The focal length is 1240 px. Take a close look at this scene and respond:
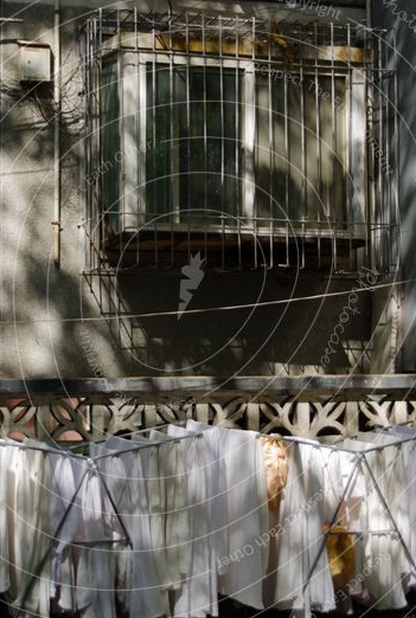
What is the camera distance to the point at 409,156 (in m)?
12.0

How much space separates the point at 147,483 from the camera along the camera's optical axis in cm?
800

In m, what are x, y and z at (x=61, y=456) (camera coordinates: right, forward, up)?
(-0.92, 7.81, -0.93)

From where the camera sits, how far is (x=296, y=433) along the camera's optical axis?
918cm

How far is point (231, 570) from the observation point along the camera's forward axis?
26.9 feet

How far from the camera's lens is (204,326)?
11828 millimetres

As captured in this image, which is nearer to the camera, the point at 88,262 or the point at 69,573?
the point at 69,573

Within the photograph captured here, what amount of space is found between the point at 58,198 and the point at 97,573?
14.8ft

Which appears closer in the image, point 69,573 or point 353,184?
point 69,573

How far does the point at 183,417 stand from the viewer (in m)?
8.99

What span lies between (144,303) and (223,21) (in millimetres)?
2761

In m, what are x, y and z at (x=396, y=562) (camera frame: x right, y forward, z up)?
(1.27, 8.41, -1.72)

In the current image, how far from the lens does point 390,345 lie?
12.2 metres

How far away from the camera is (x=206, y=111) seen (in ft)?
37.4

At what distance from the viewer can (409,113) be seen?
11996 mm

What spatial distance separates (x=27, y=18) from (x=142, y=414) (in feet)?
14.2

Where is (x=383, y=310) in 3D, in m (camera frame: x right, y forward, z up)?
(1.73, 12.32, -0.02)

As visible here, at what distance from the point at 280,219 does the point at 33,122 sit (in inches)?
95.4

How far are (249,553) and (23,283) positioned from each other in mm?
4106

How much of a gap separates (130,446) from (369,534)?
5.74ft

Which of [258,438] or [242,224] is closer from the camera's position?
[258,438]
